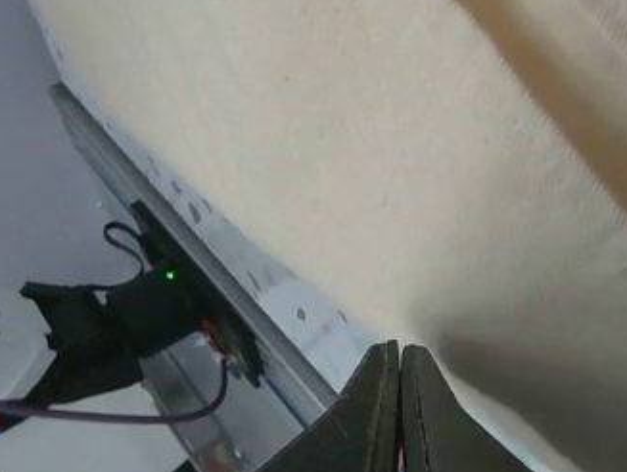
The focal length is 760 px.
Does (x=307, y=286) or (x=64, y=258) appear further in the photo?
(x=64, y=258)

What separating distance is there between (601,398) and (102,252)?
0.881m

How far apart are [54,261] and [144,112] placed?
691 mm

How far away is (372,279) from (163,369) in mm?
822

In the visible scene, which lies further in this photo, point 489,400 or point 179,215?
point 179,215

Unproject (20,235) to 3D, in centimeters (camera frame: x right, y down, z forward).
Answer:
(-32.1, 0.0, 87.9)

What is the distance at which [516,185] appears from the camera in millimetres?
121

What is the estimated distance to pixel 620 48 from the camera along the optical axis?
0.320 feet

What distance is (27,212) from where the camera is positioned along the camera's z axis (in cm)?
86.9

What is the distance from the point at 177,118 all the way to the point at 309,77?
95 millimetres

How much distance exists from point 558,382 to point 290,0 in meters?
0.092

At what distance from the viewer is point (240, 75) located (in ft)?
0.623

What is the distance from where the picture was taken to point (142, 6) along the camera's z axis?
23.0 centimetres

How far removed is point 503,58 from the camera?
0.112m

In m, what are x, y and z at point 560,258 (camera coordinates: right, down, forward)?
(0.040, 0.004, 0.119)

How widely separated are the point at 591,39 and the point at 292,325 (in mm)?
368

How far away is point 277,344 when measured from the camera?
1.693 ft

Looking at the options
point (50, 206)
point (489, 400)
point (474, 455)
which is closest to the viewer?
point (474, 455)

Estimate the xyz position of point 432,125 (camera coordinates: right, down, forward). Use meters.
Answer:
(0.021, -0.019, 0.133)

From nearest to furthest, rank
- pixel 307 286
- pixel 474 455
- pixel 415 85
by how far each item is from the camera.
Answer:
pixel 474 455
pixel 415 85
pixel 307 286

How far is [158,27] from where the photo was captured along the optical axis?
22.7 centimetres

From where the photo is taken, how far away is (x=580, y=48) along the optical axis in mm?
103
